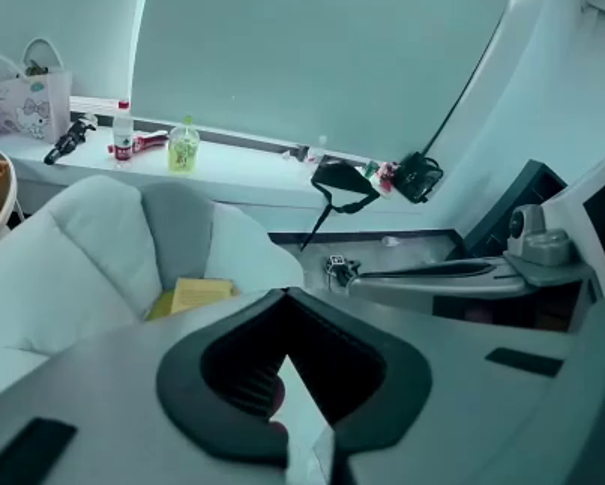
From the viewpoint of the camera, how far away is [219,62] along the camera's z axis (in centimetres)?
57.6

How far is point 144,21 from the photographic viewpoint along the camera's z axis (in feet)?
1.227

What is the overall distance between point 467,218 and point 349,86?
2.154m

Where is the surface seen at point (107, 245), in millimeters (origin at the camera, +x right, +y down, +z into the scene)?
(-412, 30, 394)

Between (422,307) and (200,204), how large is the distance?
672mm

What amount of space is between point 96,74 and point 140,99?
23.6 cm

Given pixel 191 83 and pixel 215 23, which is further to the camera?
pixel 191 83

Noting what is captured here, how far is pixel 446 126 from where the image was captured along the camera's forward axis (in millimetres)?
1306

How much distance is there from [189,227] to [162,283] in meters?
0.185

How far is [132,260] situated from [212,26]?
29.25 inches

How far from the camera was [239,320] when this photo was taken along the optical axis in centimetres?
8.4

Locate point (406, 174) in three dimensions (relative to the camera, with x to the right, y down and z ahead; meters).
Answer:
(0.665, -0.401, 1.341)

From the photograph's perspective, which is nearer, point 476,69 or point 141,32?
point 141,32

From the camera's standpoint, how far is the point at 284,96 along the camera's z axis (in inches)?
30.42

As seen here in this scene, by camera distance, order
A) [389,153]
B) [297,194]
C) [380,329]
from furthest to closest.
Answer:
[389,153]
[297,194]
[380,329]

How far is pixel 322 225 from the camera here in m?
1.223

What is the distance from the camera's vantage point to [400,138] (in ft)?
4.047

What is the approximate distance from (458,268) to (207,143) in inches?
40.02

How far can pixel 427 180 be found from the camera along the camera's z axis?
1318mm

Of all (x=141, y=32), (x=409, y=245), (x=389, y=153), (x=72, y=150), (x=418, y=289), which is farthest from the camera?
(x=409, y=245)

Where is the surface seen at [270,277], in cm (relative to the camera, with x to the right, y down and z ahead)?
(-10.0, 11.4, 74.6)

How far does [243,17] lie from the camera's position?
1.584 ft
